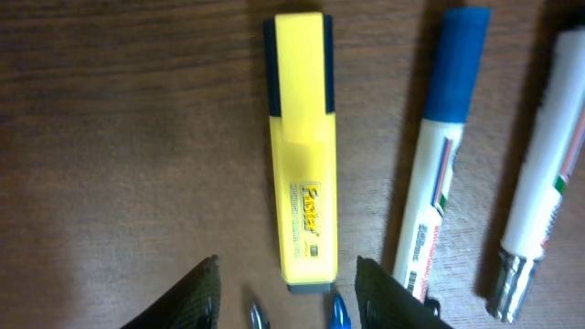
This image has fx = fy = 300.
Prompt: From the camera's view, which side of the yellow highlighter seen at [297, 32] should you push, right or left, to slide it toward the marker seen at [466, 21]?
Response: left

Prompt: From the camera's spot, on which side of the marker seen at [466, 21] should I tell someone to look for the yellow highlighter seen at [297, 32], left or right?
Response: left

